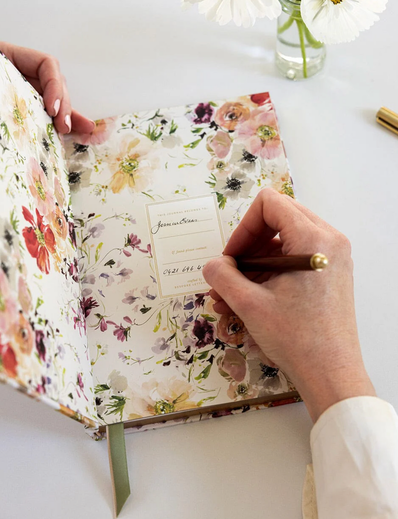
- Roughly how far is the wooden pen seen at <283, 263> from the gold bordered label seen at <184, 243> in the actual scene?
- 12.2 centimetres
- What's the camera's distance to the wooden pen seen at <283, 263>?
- 40.2 centimetres
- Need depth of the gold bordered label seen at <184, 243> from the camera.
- 50.9 centimetres
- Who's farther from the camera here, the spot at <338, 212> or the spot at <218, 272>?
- the spot at <338, 212>
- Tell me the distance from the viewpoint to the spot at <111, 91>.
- 58.5 centimetres
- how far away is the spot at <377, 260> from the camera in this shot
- 51.0 centimetres
